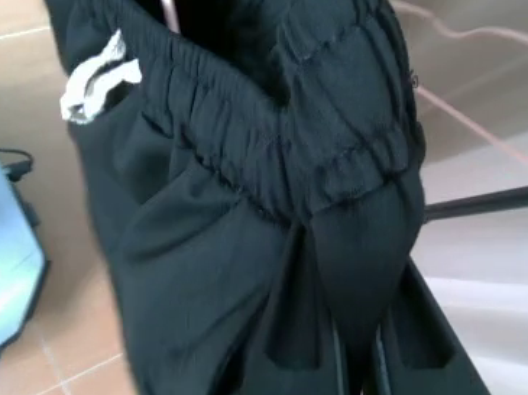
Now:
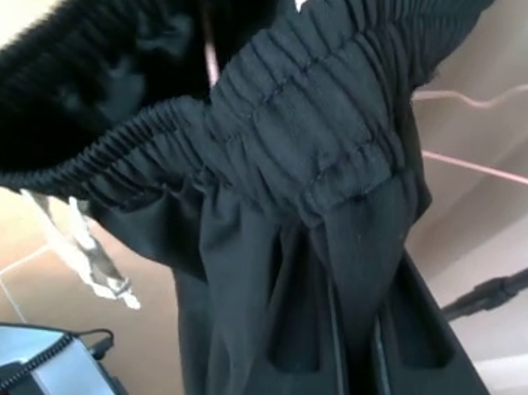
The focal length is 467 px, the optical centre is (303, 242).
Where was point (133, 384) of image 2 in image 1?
[47, 212]
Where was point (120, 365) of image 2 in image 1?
[36, 190]
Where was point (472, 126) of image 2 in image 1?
[442, 51]
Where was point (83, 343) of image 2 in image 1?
out of view
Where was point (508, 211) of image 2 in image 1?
[447, 146]
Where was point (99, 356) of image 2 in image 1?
[14, 178]
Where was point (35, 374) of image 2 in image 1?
out of view
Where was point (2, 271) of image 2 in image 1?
out of view
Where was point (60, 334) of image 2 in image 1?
out of view
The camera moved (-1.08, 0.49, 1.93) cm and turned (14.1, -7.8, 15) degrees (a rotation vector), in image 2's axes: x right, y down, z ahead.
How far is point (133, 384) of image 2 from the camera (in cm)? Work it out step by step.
Match in image 1: (47, 212)
Lens distortion: small
Without the rotation = (47, 212) rotated by (-14.1, 7.8, -15) degrees = (133, 383)
Disparity in y = 383 - 384 = -1 px, too small to triangulate
Depth ≈ 113.8 cm
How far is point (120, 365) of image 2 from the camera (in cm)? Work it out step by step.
Match in image 1: (36, 190)
Lens distortion: small
Without the rotation = (36, 190) rotated by (-14.1, 7.8, -15) degrees = (121, 364)
Disparity in x = 121 - 120 = 1 px, too small to triangulate
Depth ≈ 114.3 cm
